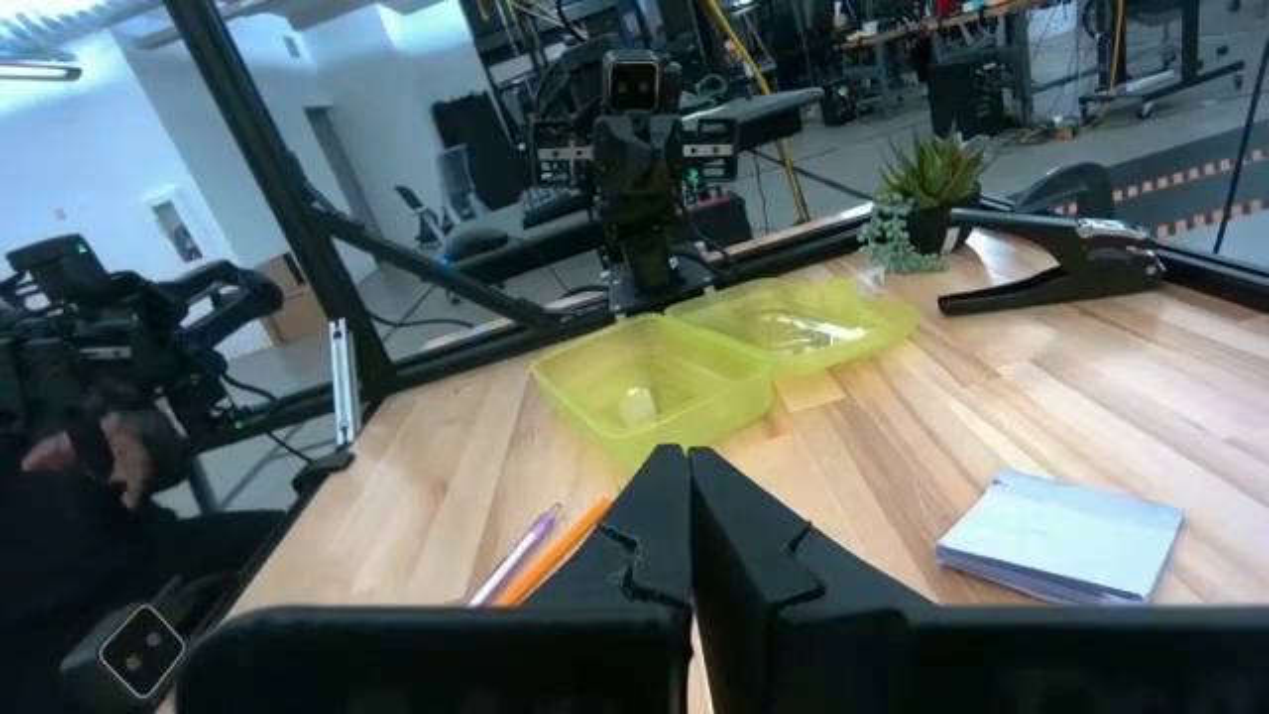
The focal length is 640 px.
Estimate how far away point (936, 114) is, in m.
4.31
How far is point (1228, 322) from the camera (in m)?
0.40
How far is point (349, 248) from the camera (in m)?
0.73
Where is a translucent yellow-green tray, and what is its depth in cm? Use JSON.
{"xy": [655, 383], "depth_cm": 57.8}
